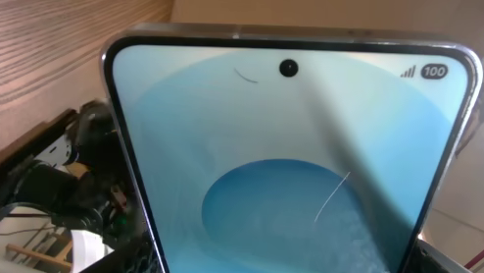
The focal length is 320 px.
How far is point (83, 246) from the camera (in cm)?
49.2
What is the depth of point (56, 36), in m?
0.444
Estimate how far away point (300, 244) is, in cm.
8.4
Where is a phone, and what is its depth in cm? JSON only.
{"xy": [290, 125], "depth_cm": 6.7}
